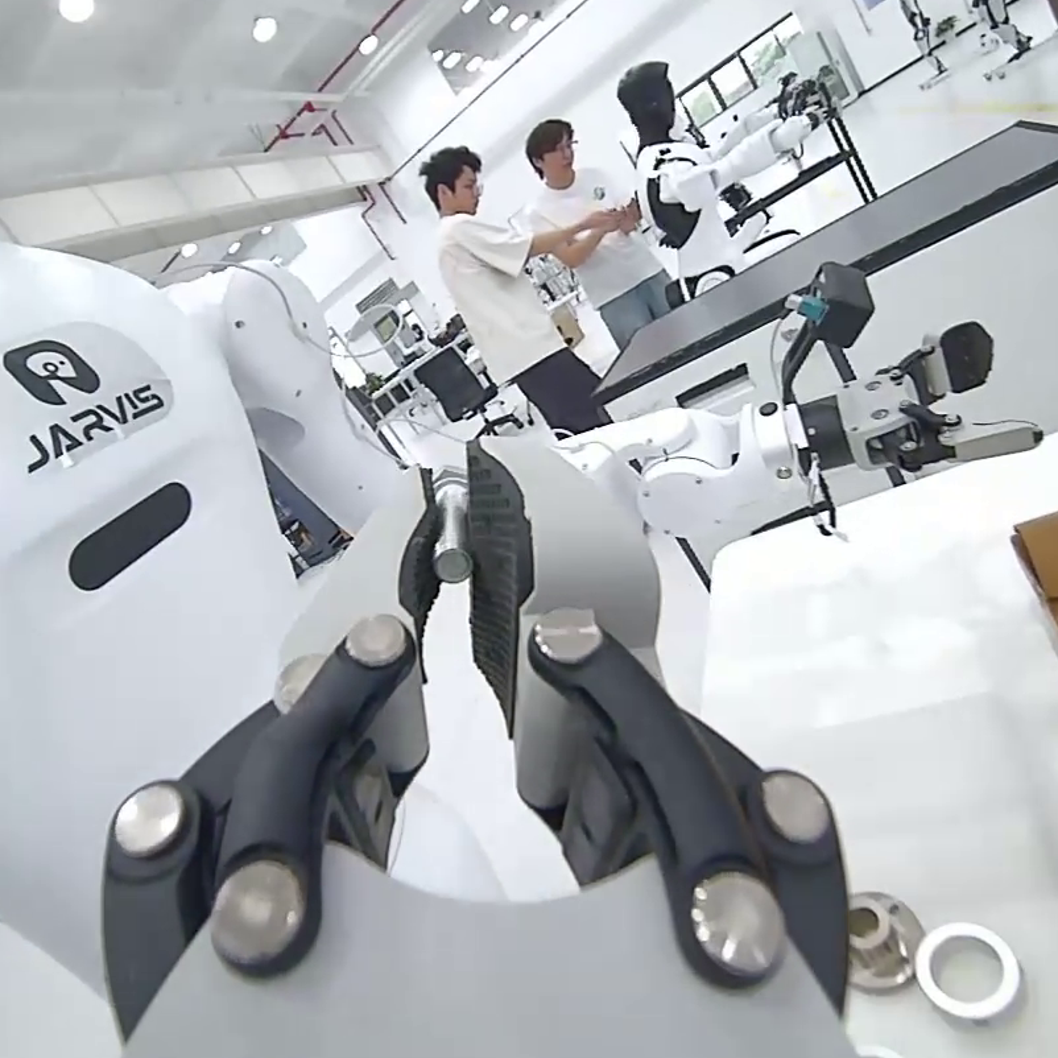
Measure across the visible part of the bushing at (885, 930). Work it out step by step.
Physical size ≈ 5.0 cm
Edge pixels: (885, 893), (885, 992)
Size in pixels = 992 - 893 = 99 px
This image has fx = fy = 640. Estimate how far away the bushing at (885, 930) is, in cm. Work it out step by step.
Depth = focal length × physical size / size in pixels = 640 × 5.0 / 99 = 32.3 cm
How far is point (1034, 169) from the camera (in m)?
0.69
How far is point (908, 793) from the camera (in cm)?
41.6
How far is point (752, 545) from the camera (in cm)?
77.9
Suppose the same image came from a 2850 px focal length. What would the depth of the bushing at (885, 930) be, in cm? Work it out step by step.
Depth = focal length × physical size / size in pixels = 2850 × 5.0 / 99 = 143.9 cm
